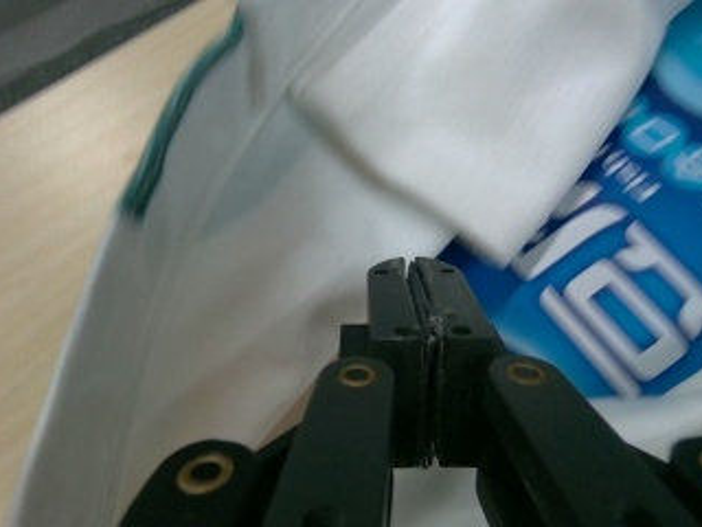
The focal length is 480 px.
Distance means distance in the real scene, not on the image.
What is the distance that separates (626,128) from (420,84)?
0.218 ft

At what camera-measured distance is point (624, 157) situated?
5.57 inches

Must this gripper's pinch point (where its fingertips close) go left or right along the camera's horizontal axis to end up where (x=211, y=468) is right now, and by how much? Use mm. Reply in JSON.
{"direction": "left", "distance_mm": 32}

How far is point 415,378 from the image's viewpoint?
0.253 feet

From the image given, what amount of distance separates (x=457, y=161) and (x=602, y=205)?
0.045 metres

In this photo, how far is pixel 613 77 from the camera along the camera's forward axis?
14.6 centimetres

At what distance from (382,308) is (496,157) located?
74 mm

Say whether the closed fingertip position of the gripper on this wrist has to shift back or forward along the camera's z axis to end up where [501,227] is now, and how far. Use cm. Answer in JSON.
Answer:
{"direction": "forward", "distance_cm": 2.5}

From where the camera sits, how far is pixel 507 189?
133 millimetres

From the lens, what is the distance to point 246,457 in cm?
5.9

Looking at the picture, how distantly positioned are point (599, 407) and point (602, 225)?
52 millimetres

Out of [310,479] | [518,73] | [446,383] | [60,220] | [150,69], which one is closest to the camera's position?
[310,479]

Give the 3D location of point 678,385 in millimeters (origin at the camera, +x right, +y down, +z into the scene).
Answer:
(84, 31, 117)

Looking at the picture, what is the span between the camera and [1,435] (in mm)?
205

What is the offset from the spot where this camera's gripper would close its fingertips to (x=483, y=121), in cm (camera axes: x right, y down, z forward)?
(2.5, -5.0, 2.8)

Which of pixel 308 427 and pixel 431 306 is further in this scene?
pixel 431 306

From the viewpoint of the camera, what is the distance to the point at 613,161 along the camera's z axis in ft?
0.465

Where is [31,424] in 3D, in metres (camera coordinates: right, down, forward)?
(-0.135, 0.068, 0.206)

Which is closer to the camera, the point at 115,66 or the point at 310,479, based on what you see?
the point at 310,479

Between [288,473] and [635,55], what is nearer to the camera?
[288,473]

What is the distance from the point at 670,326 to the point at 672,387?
0.017 metres

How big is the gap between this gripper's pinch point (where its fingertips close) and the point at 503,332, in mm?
39

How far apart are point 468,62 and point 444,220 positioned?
0.053 m

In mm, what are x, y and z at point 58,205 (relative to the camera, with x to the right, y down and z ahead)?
(-155, -31, 258)

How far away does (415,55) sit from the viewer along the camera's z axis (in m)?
0.149

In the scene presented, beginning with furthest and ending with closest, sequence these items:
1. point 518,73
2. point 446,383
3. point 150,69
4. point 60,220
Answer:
point 150,69, point 60,220, point 518,73, point 446,383

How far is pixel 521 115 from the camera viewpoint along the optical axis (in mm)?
141
